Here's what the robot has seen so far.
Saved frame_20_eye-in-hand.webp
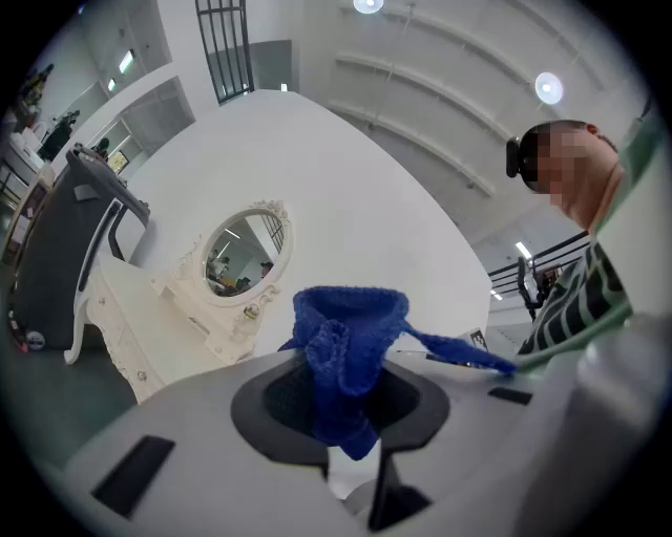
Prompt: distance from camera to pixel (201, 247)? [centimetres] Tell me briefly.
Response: Pixel (201, 247) sits about 83.8 centimeters away.

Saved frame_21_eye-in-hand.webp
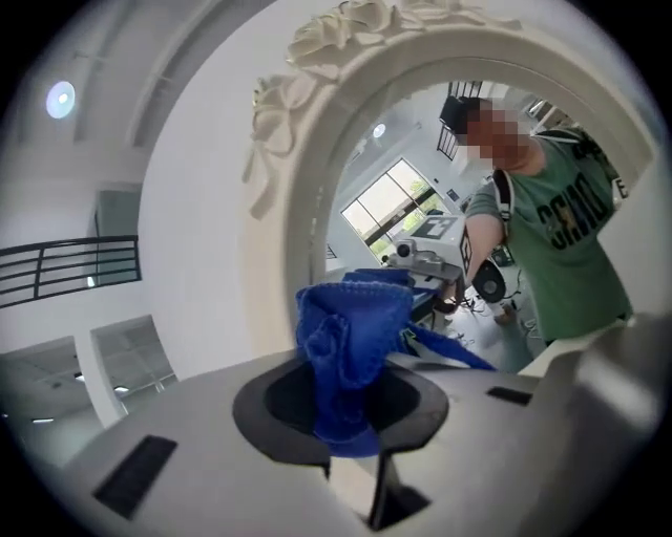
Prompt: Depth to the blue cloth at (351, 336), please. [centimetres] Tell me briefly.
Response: The depth is 8.6 centimeters.

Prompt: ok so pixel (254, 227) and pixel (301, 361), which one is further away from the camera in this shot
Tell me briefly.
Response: I think pixel (254, 227).

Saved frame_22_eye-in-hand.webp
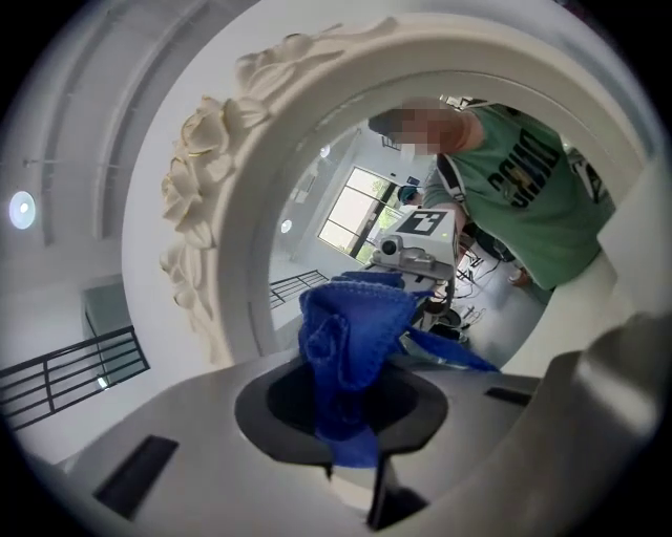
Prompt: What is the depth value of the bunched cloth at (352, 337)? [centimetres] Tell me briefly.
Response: Depth: 8.2 centimeters.

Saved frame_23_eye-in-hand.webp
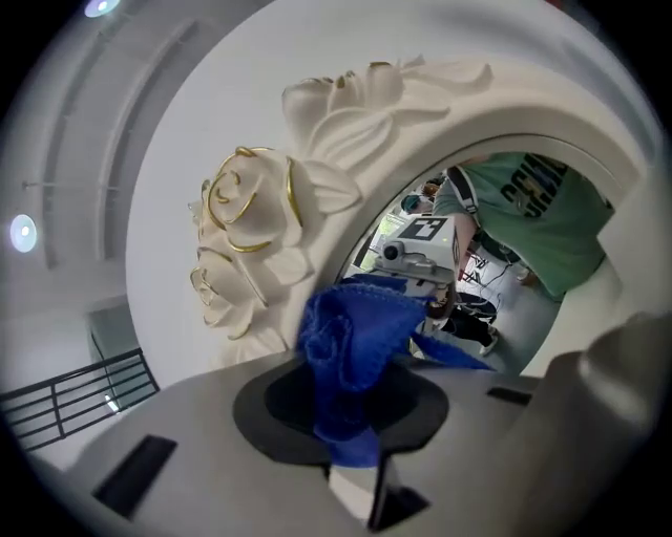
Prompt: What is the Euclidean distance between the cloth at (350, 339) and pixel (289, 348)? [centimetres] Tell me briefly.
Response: It's about 3.8 centimeters.

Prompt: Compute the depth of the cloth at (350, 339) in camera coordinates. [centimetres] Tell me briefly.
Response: Somewhere near 8.5 centimeters.

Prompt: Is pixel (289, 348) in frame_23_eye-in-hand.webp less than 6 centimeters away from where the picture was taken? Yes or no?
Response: no

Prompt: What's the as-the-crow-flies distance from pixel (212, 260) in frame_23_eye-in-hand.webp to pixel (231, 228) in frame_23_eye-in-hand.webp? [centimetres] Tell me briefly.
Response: I get 2.7 centimeters.

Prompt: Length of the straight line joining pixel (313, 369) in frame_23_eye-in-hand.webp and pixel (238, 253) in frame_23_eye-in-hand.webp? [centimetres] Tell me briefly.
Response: Somewhere around 8.3 centimeters.

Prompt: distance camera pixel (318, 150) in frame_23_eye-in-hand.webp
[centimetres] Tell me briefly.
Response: I'd say 6.2 centimeters.

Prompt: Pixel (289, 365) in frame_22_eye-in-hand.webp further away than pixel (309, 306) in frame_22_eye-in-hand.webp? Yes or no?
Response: no

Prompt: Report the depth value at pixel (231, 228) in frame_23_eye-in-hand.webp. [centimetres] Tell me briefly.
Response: Close to 9.2 centimeters.

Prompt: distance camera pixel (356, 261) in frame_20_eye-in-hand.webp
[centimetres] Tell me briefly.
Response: Its depth is about 95.1 centimeters.

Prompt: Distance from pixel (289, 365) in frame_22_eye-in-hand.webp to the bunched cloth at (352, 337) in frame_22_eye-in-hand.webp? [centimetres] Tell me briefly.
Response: Looks like 3.6 centimeters.

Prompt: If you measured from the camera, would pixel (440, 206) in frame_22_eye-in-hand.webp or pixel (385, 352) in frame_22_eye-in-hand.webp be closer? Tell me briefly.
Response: Closer: pixel (385, 352) in frame_22_eye-in-hand.webp

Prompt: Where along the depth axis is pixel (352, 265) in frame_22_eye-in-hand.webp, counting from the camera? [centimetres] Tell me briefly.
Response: 548.1 centimeters or so.

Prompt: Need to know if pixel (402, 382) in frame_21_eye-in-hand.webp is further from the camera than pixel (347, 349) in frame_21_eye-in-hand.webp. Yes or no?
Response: no

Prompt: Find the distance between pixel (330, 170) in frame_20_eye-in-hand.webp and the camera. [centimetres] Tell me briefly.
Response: It's roughly 122.3 centimeters from the lens.

